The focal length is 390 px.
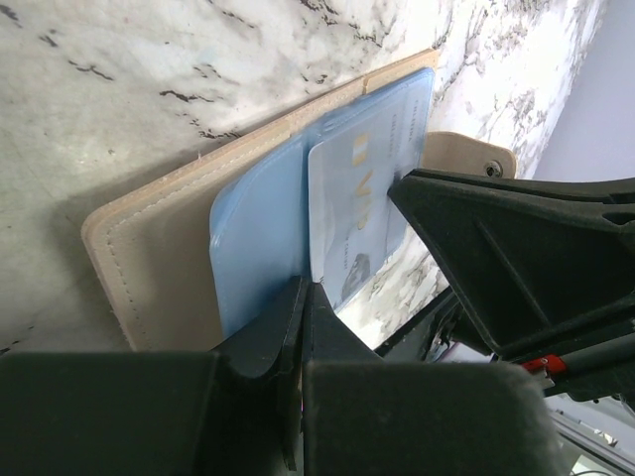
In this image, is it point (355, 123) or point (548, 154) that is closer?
point (355, 123)

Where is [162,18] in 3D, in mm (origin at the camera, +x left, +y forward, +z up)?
(30, 73, 42)

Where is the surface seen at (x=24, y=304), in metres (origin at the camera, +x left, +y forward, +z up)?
(0.057, 0.074, -0.012)

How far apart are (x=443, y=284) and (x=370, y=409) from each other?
406 millimetres

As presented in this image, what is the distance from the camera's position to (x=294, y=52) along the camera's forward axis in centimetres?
10.4

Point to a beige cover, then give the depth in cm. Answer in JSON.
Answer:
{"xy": [149, 248], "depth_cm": 8.4}

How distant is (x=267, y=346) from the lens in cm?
8.4

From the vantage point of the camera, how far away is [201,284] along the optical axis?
10.4cm

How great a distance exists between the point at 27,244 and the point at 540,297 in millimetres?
154

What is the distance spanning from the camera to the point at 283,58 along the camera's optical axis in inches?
3.99

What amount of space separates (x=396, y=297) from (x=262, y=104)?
21.3cm

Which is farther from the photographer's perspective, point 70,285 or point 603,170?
point 603,170

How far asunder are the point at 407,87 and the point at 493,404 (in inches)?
5.53

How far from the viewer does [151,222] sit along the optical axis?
0.082 m

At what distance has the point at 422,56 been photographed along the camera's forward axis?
0.161 metres

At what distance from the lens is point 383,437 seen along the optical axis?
3.0 cm

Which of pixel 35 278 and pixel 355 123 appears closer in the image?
pixel 35 278

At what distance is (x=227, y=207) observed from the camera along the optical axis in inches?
3.58
